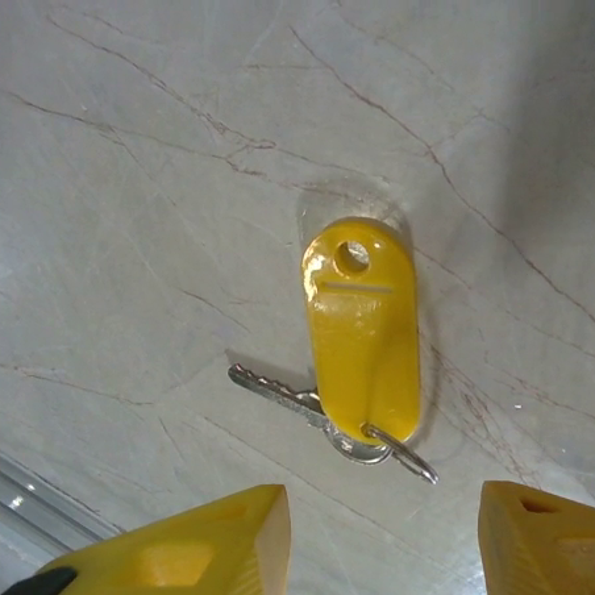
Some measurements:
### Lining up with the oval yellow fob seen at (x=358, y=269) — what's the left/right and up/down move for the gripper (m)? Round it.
Left: 0.00 m; up: 0.04 m

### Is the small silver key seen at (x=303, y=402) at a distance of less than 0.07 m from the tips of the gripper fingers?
Yes

